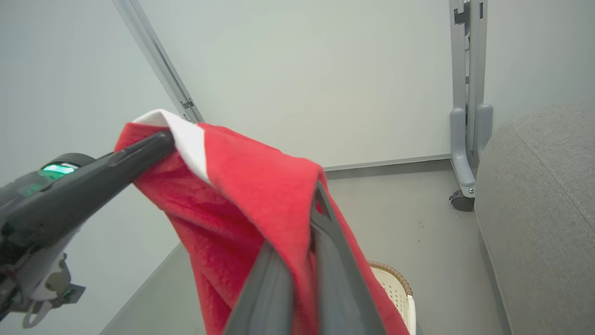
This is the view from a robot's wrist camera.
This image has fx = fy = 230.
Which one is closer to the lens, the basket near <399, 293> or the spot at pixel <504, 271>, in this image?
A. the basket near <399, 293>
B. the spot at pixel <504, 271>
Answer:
B
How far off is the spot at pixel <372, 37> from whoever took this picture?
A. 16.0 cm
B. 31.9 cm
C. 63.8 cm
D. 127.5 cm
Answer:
C
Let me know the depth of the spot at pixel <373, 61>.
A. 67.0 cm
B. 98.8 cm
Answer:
A
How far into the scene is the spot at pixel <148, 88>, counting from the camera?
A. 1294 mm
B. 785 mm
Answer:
B
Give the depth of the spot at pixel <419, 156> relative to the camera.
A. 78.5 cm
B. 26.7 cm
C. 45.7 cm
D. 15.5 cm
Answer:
A
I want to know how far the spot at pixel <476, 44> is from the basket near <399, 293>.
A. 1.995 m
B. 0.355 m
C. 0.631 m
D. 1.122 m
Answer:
C
